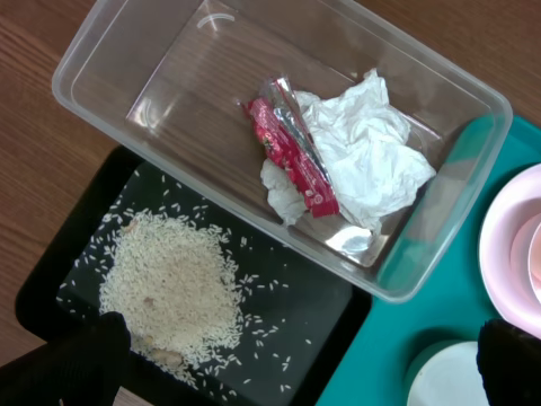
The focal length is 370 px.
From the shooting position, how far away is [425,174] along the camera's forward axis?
0.335m

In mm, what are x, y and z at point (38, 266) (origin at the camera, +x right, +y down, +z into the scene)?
(-197, 55, 332)

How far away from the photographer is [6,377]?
0.214 ft

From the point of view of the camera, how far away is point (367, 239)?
1.166ft

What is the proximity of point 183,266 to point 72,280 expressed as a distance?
0.106 meters

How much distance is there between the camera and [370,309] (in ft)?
1.150

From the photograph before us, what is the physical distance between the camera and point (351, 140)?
330mm

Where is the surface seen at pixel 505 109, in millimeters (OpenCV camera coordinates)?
(183, -73, 267)

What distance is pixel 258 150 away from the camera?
14.73 inches

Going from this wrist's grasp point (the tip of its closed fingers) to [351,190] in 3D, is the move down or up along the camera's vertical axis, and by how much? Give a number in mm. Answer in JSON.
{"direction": "up", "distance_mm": 46}

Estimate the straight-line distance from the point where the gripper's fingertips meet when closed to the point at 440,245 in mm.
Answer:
210

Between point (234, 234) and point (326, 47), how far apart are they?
20.3 centimetres

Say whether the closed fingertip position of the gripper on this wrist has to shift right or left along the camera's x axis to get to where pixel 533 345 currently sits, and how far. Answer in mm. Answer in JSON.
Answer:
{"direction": "right", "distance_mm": 46}

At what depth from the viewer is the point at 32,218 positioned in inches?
14.84

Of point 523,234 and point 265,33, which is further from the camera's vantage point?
point 265,33

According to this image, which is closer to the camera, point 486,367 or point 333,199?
point 486,367

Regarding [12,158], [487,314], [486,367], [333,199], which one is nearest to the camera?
[486,367]

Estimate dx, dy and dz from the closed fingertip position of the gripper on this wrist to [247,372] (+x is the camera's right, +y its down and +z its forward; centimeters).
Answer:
(-3.0, 13.1, 26.3)

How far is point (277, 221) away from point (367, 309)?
123 mm

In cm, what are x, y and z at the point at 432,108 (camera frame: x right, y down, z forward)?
(15.6, -9.1, 33.9)

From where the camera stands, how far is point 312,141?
1.062ft

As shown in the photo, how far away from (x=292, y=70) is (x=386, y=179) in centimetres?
15.0

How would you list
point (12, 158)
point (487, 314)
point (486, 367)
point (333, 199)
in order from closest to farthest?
1. point (486, 367)
2. point (333, 199)
3. point (487, 314)
4. point (12, 158)

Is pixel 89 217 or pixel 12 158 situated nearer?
pixel 89 217

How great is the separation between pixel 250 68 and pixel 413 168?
7.59 inches

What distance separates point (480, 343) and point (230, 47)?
36.4cm

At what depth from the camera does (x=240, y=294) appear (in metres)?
0.362
